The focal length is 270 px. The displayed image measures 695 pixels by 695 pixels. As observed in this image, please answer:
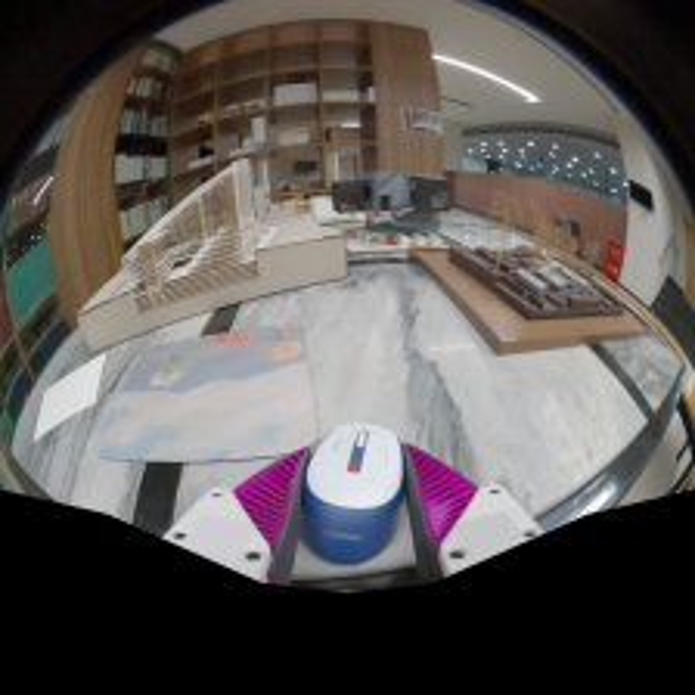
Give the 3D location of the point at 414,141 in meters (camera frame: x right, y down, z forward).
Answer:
(0.670, -2.078, 2.086)

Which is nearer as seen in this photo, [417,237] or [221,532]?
[221,532]

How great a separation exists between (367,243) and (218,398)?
22.96 inches

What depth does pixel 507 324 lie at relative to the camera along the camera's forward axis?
341mm

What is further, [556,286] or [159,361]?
[556,286]

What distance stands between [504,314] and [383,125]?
2656mm

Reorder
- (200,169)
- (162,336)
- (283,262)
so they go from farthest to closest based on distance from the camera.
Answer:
(200,169), (283,262), (162,336)

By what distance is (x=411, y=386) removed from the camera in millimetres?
264

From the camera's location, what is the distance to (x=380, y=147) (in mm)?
2103

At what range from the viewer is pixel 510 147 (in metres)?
4.18

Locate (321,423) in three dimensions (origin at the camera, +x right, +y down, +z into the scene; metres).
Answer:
(-0.023, 0.067, 0.229)

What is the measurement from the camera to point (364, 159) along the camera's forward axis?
2653mm

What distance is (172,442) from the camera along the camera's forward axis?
0.669 feet

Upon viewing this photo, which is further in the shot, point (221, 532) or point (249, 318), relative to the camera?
point (249, 318)

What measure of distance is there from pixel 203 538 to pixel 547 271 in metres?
0.63

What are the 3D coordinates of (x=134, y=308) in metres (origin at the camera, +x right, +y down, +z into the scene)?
(-0.370, -0.066, 0.358)

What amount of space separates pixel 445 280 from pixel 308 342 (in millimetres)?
270

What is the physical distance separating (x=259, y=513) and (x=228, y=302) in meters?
0.42

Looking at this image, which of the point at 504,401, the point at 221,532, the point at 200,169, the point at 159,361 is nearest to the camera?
the point at 221,532

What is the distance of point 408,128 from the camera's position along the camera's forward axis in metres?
2.00

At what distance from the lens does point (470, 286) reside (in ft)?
1.48

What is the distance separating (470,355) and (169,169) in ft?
10.41

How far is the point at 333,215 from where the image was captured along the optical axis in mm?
1159
